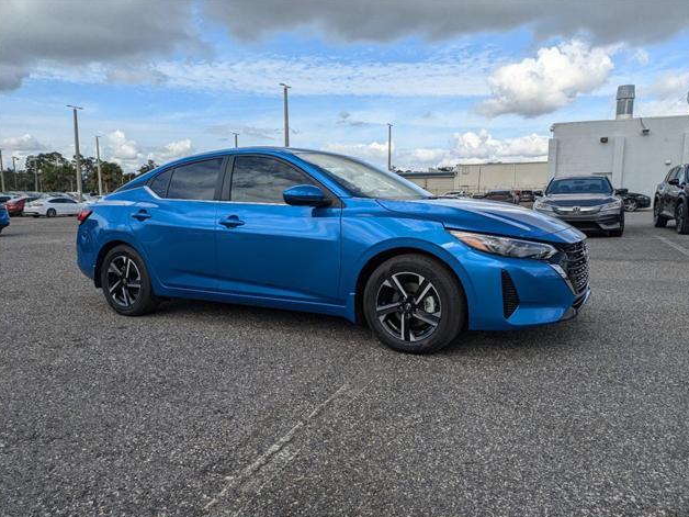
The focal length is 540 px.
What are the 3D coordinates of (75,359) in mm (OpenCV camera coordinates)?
(-1903, 713, 3837)

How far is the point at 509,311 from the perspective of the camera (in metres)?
3.58

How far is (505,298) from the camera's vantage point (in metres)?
3.56

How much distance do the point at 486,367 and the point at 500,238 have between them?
2.78 feet

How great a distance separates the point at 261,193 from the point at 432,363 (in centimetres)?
193

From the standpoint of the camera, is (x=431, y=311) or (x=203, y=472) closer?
(x=203, y=472)

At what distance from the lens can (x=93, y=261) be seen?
526 cm

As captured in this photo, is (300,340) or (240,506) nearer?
(240,506)

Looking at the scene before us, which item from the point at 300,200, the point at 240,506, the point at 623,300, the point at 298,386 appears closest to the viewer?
the point at 240,506

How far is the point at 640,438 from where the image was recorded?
8.45 feet

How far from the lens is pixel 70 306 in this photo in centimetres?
555

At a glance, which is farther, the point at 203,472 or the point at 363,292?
the point at 363,292

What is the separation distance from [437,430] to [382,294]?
1336 mm

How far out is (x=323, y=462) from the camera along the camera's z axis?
240 cm

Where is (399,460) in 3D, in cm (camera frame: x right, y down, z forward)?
(25, 90, 241)

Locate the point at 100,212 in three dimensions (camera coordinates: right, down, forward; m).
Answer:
(-2.35, -0.44, 5.24)

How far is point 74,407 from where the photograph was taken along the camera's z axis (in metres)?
3.01

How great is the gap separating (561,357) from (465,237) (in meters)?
1.07

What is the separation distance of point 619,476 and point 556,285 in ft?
5.21

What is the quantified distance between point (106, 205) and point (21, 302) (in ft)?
5.33

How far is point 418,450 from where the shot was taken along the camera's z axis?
8.17ft

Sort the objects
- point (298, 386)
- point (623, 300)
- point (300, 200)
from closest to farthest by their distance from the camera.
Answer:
point (298, 386)
point (300, 200)
point (623, 300)

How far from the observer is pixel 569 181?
12.8m
